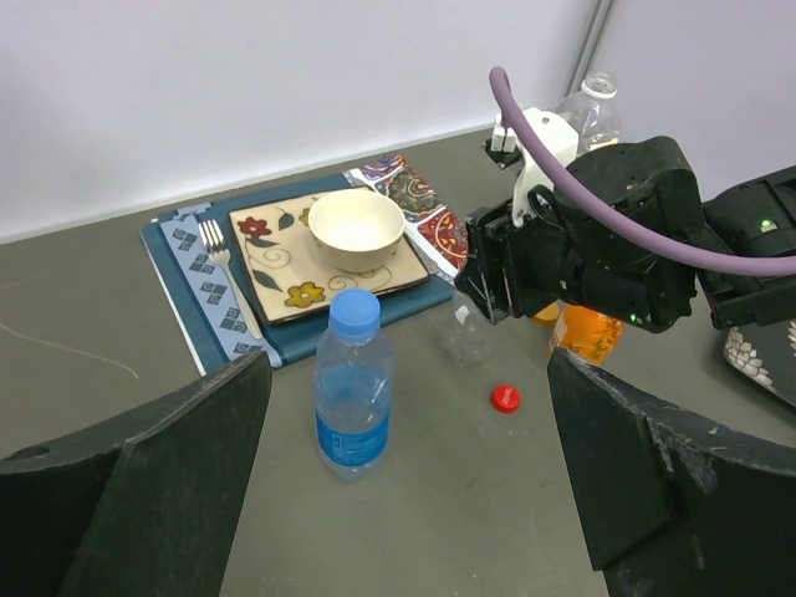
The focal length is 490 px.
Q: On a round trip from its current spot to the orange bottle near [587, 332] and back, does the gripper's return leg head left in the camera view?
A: Yes
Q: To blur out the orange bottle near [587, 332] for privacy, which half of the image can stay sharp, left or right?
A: Left
